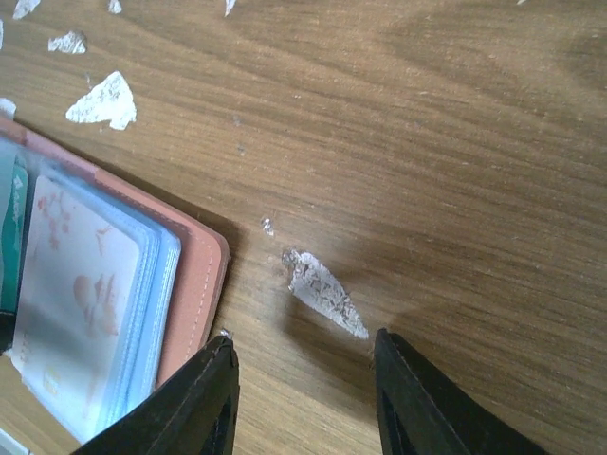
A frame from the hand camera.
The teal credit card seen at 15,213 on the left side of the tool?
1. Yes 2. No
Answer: 1.
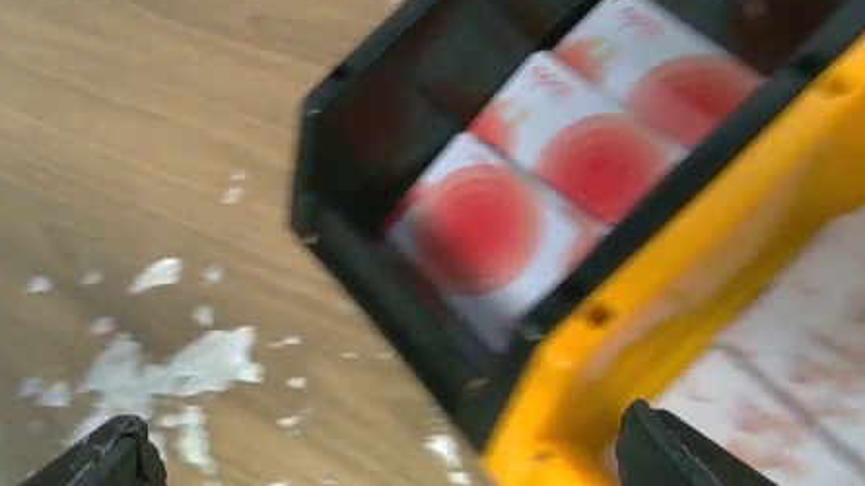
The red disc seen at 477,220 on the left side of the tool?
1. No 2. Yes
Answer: 1.
